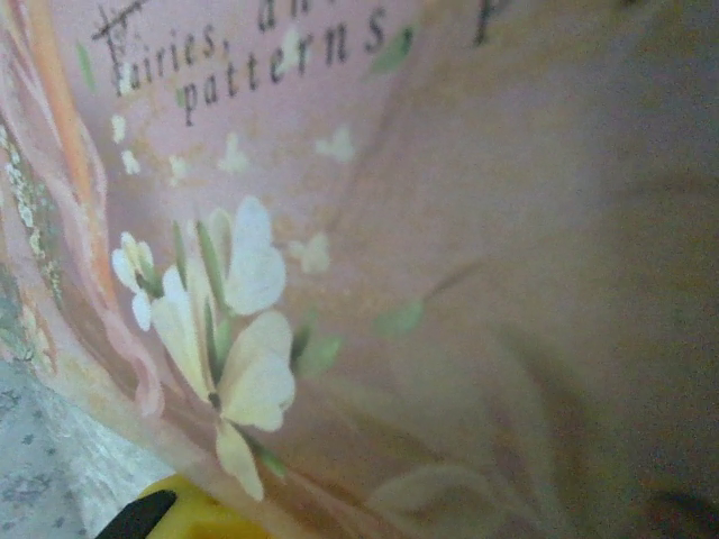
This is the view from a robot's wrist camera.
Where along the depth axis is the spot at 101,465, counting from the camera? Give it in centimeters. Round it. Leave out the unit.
41

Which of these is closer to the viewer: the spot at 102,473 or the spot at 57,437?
spot at 102,473

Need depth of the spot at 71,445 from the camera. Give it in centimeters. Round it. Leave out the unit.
47

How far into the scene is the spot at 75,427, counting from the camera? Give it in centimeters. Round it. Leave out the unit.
43

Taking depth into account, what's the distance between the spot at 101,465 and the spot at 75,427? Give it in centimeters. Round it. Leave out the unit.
6

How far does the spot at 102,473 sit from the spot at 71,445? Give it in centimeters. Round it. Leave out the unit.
9

